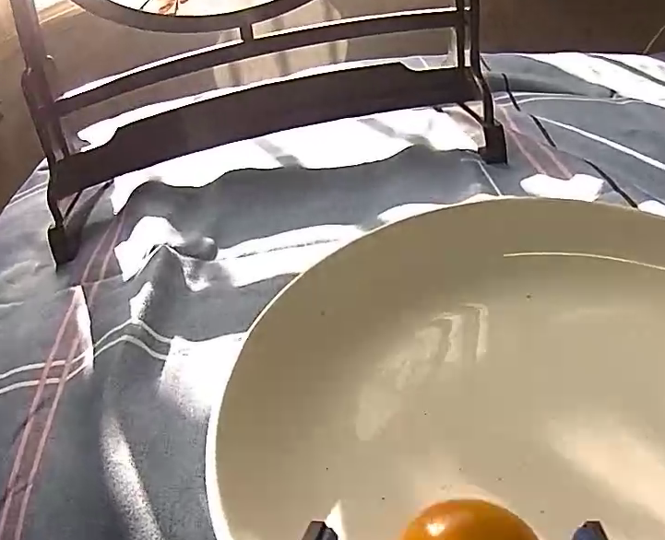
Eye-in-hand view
**Question:** The spot at (x=98, y=49) and the spot at (x=50, y=373): which of them is farther from the lens? Answer in JSON.
**Answer:** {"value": "spot at (x=98, y=49)"}

**Question:** Camera-to-spot at (x=243, y=185) range (m)? Answer in JSON.
**Answer:** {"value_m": 0.436}

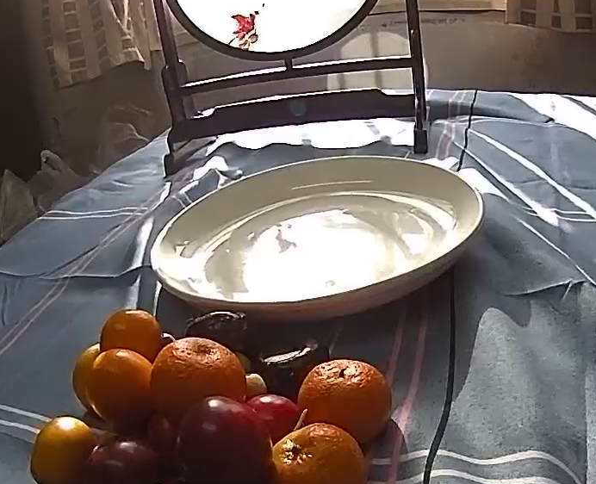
**Question:** The spot at (x=319, y=351) and the spot at (x=576, y=131): which of them is farther from the lens? Answer in JSON.
**Answer:** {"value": "spot at (x=576, y=131)"}

**Question:** Camera-to-spot at (x=201, y=221) range (m)? Answer in JSON.
**Answer:** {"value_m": 0.473}

